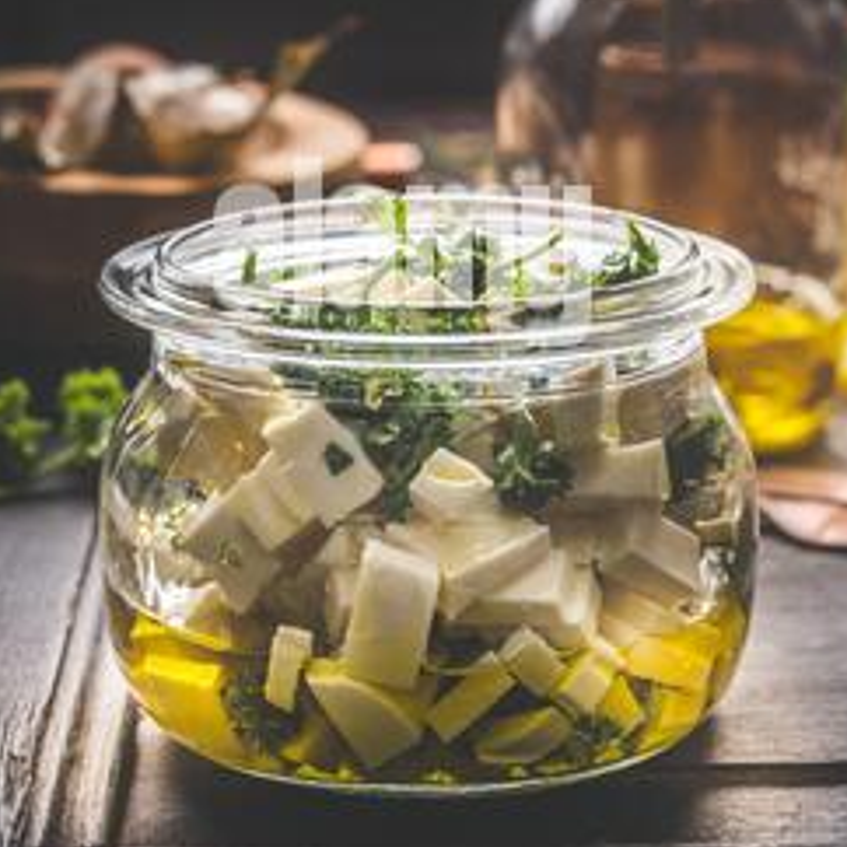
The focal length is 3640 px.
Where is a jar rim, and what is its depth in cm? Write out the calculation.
Pixel: (351, 236)
Edges: (99, 285), (750, 285)
Size in pixels = 750 - 99 = 651 px
Physical size ≈ 11.1 cm
Depth = focal length × physical size / size in pixels = 3640 × 11.1 / 651 = 62.1 cm
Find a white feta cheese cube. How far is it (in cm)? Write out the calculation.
Pixel: (474, 551)
Edges: (397, 544), (547, 547)
Size in pixels = √((547 - 397)² + (547 - 544)²) = 150 px
Physical size ≈ 2.4 cm
Depth = focal length × physical size / size in pixels = 3640 × 2.4 / 150 = 58.2 cm
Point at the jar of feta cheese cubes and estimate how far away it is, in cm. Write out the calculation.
Pixel: (425, 491)
Edges: (103, 491), (754, 491)
Size in pixels = 754 - 103 = 651 px
Physical size ≈ 10.7 cm
Depth = focal length × physical size / size in pixels = 3640 × 10.7 / 651 = 59.8 cm
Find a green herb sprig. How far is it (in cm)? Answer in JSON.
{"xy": [36, 439], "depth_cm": 77.9}
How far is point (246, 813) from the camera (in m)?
0.606
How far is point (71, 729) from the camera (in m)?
0.646
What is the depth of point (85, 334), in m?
0.864
